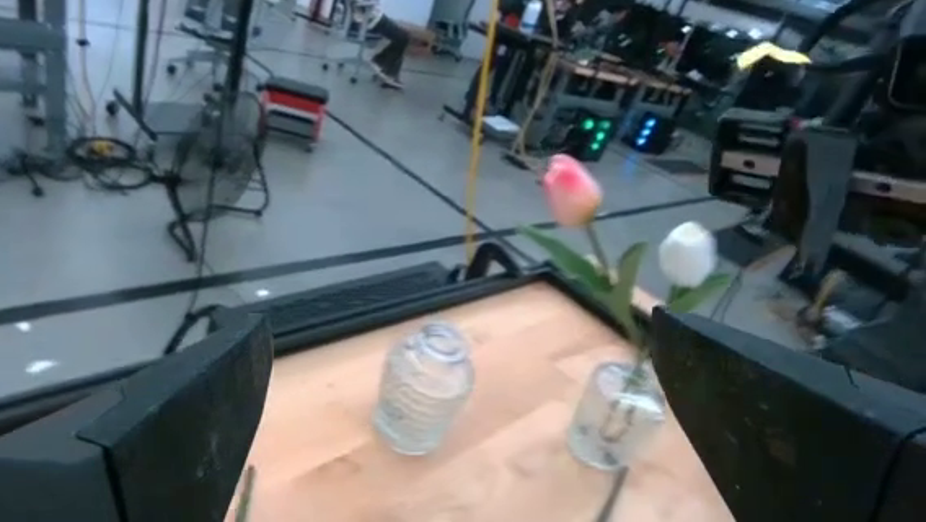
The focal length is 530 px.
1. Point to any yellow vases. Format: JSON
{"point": null}
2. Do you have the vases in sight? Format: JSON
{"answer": true}
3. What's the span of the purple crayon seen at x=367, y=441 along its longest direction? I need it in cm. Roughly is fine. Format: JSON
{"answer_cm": null}
